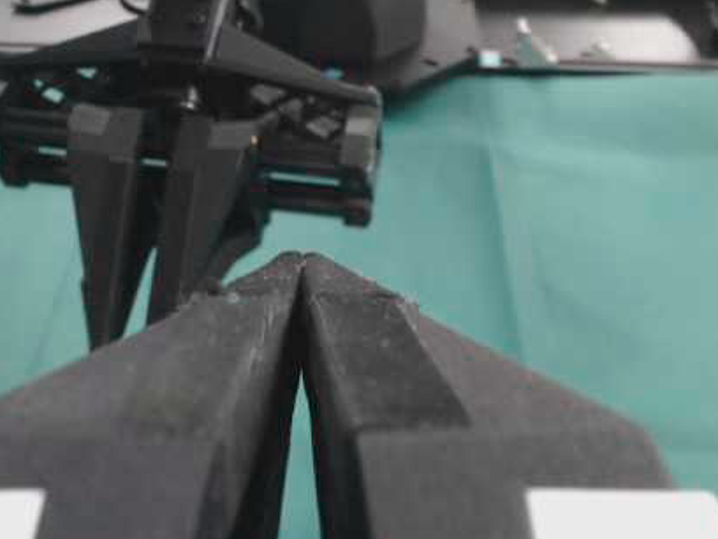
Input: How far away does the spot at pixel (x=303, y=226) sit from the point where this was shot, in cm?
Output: It's about 61.0 cm away.
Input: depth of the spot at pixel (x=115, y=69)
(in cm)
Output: Approximately 34.8 cm.
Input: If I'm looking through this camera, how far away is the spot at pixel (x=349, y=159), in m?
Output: Approximately 0.335 m.
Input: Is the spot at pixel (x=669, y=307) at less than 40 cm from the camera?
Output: Nope.
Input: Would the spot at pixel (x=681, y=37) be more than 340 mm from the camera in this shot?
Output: Yep.
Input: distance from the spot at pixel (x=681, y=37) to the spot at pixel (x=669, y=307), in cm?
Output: It comes to 30.0 cm.
